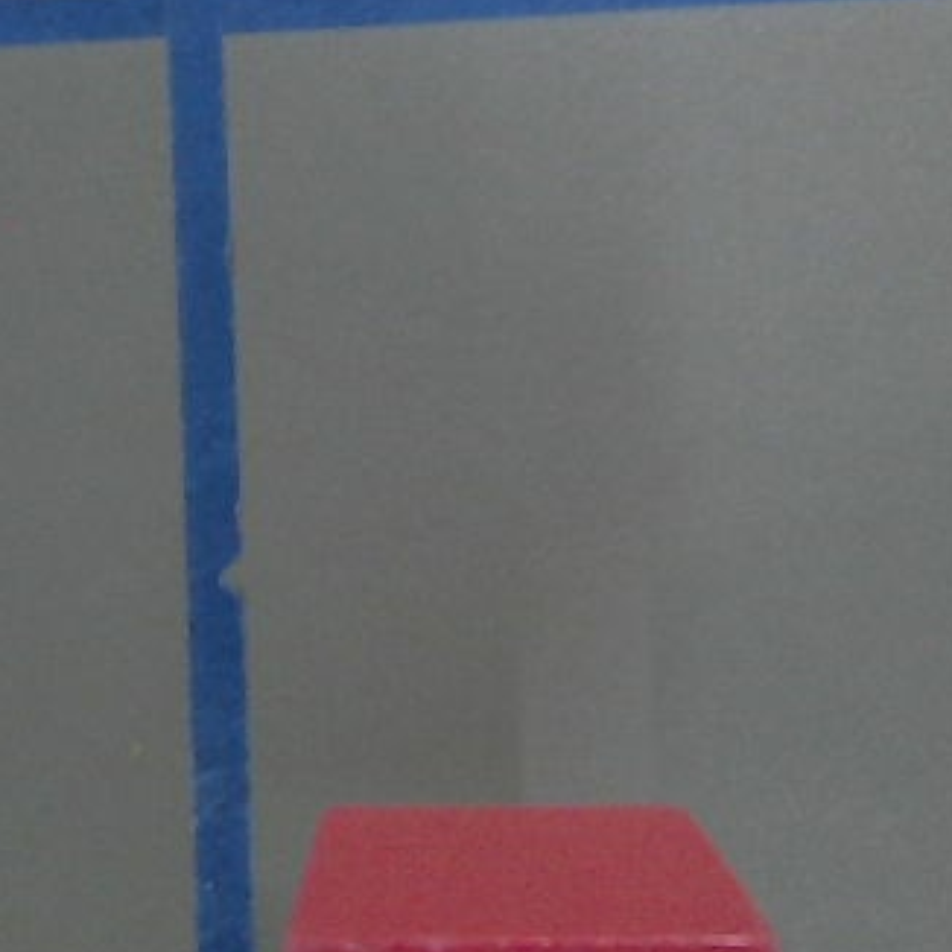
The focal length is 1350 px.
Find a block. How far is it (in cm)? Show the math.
Pixel: (445, 921)
Endpoints: (293, 921), (763, 921)
Apparent span = 763 - 293 = 470 px
Actual span ~ 5.0 cm
Distance = focal length * actual span / apparent span = 1350 * 5.0 / 470 = 14.4 cm
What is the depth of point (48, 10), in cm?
24.8
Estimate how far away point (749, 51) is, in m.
0.24
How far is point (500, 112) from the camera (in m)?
0.24
